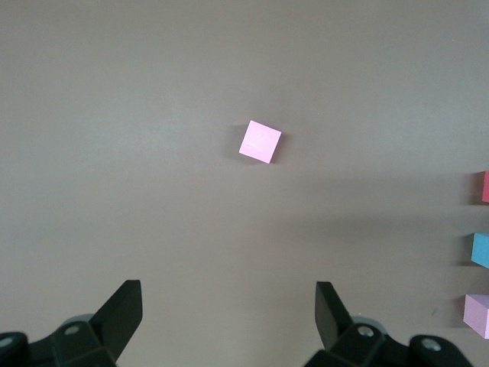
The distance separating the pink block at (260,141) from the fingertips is 41 cm.
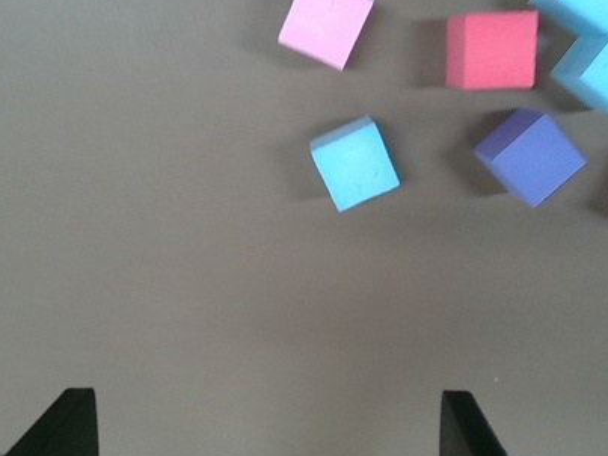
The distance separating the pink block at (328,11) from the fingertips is 39 cm.
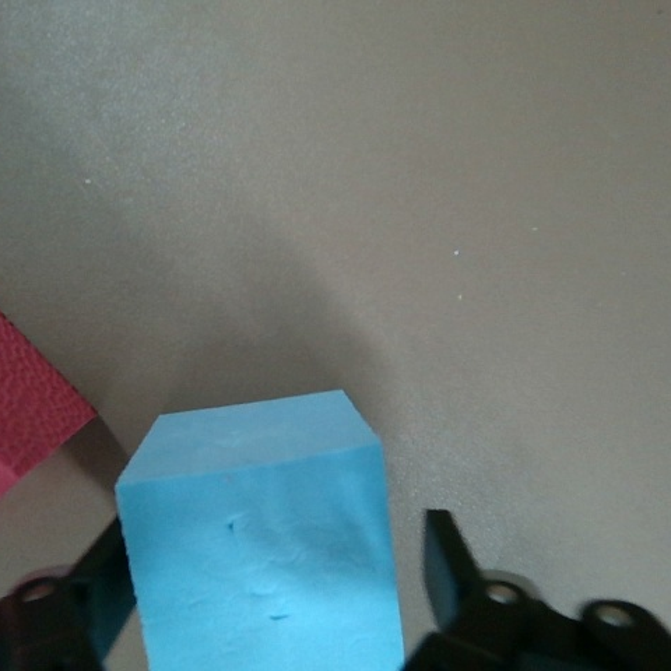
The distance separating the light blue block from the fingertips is 5 cm.
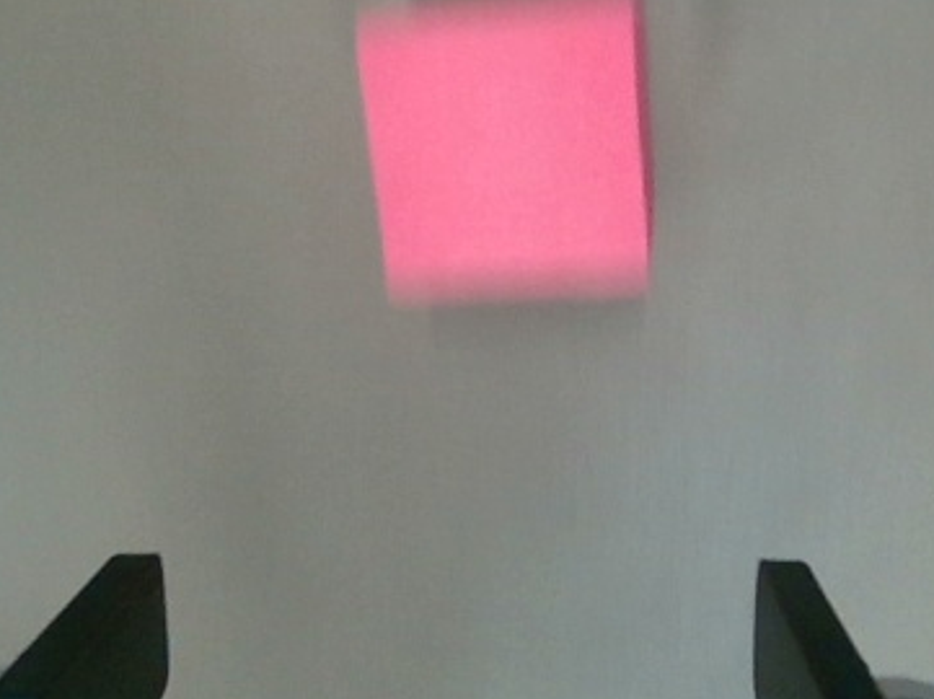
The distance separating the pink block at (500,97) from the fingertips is 11 cm.
